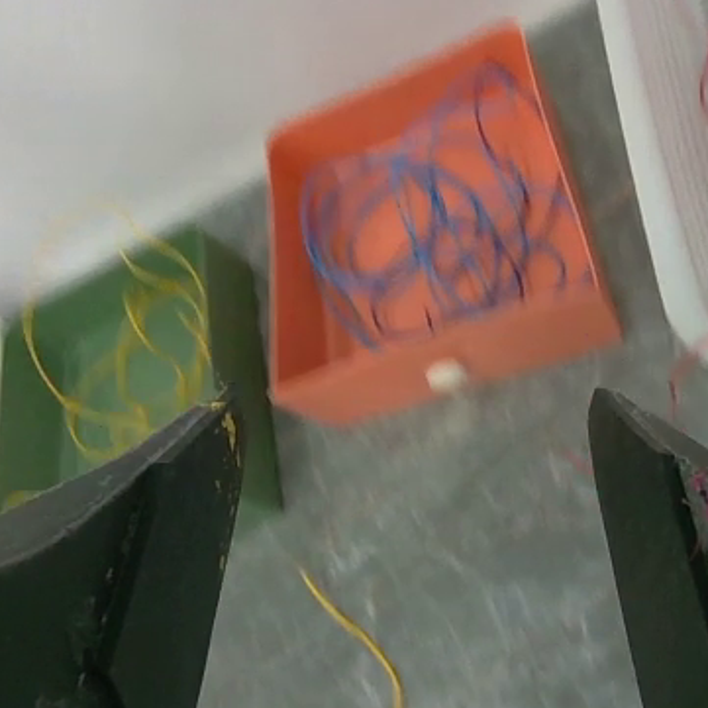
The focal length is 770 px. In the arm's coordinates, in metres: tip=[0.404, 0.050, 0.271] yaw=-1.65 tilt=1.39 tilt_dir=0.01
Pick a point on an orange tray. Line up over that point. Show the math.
Orange tray: pixel (328, 379)
Where the gripper would land: (667, 590)
Offset right in the image ≈ -0.145 m
Offset up in the image ≈ 0.108 m
Image right, in the arm's axes = (cos(yaw), sin(yaw)) = (cos(-1.65), sin(-1.65)) = (-0.079, -0.997)
Image up, in the arm's axes = (-sin(yaw), cos(yaw)) = (0.997, -0.079)
Move = offset right × image right + offset up × image up = -0.145 × (-0.079, -0.997) + 0.108 × (0.997, -0.079) = (0.119, 0.136) m
Target = tip + move = (0.404, 0.050) + (0.119, 0.136) = (0.523, 0.186) m
Distance to move = √(0.119² + 0.136²) = 0.181 m
Lined up already (within 0.02 m)? 0.181 ≥ 0.02, so no
